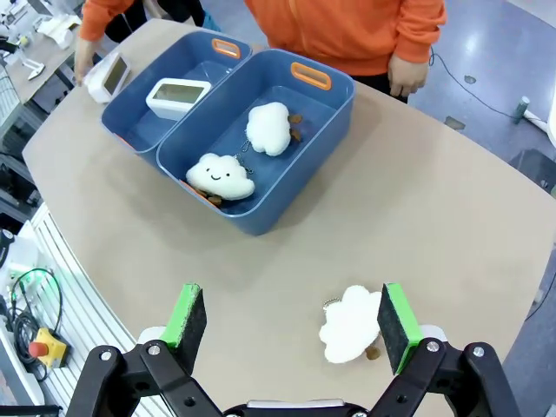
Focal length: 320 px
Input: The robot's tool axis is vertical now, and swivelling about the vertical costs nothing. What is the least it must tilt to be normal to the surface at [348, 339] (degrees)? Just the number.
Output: 10
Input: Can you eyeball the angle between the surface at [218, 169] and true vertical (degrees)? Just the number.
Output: 75
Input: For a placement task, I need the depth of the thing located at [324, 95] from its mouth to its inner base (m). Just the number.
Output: 0.087
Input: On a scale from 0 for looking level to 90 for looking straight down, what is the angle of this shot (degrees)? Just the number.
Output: 64
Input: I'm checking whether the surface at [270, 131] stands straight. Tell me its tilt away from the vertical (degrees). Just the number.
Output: 83
